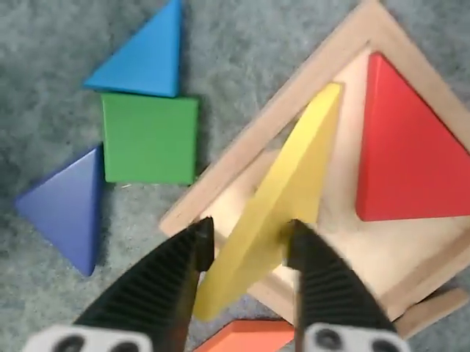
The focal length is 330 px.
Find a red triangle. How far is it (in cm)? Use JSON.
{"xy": [404, 154], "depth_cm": 13.2}
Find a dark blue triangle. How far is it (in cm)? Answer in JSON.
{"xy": [67, 206], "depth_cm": 14.0}
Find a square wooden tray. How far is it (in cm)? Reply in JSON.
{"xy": [279, 118], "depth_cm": 12.9}
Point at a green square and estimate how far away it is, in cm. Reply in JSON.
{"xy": [148, 138], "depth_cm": 12.8}
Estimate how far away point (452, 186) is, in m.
0.137
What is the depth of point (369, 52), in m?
0.123
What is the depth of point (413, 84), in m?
0.124
